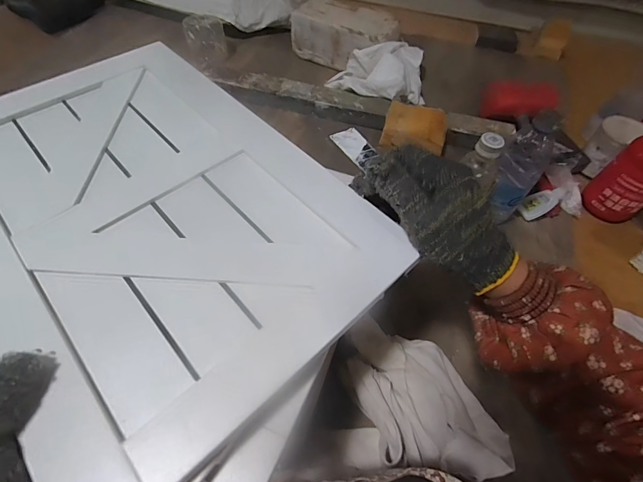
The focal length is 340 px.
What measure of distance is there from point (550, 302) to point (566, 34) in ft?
3.108

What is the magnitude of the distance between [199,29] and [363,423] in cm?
83.8

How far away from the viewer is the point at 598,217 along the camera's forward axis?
0.598m

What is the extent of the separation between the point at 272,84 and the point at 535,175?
0.528m

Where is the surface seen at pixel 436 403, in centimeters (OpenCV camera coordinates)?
(12.3, 17.5, 36.5)

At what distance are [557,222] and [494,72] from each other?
19.89 inches

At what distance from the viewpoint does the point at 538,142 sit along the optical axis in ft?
1.486

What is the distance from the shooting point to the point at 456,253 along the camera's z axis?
0.238 metres

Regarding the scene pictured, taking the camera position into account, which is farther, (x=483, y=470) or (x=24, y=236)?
(x=483, y=470)

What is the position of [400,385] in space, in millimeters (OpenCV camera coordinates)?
(86, 157, 369)

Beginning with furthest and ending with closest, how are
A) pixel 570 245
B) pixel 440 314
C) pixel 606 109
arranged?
pixel 606 109
pixel 570 245
pixel 440 314

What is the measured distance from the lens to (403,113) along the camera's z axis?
61.3 cm

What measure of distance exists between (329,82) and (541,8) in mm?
771

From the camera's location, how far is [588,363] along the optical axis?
9.62 inches

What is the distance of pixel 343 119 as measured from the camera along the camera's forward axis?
70.0 cm

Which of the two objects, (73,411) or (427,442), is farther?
(427,442)

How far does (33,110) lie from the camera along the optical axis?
1.159 feet

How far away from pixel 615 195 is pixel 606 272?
5.07 inches

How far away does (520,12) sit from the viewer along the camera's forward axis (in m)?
1.029

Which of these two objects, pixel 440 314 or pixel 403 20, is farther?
pixel 403 20

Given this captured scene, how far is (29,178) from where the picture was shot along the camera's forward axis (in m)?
0.297

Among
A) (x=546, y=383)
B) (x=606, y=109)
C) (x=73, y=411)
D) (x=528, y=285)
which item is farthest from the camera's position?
(x=606, y=109)

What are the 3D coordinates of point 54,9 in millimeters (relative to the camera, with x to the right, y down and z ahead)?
(-703, -608, 890)
